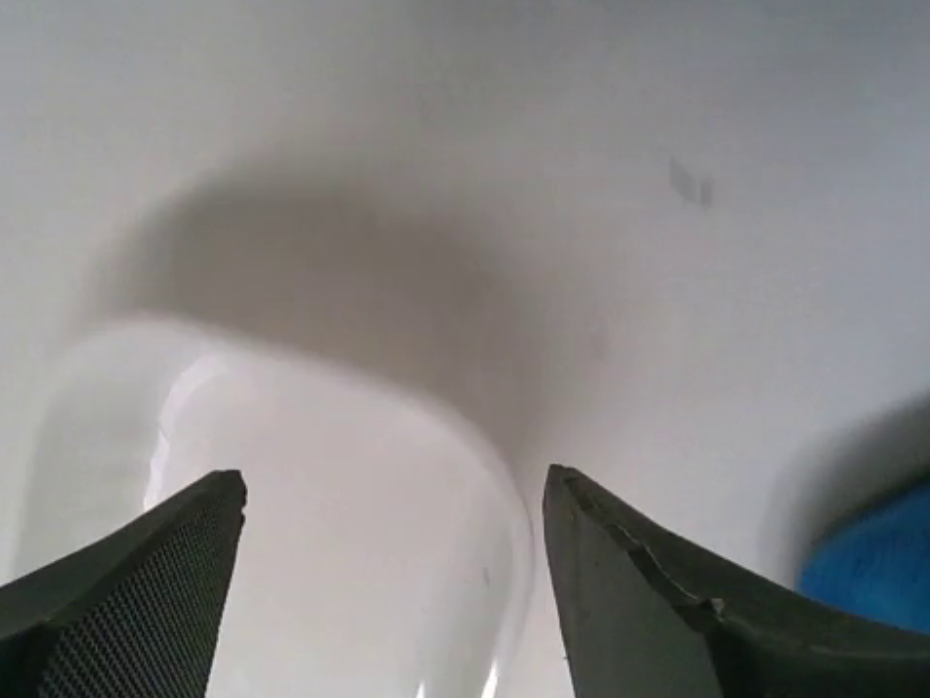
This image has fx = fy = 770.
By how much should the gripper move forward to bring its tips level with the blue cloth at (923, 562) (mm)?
To be level with the blue cloth at (923, 562), the gripper must still advance 15 mm.
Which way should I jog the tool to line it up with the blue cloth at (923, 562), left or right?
Aligning the TCP with the blue cloth at (923, 562) requires a shift to the right.
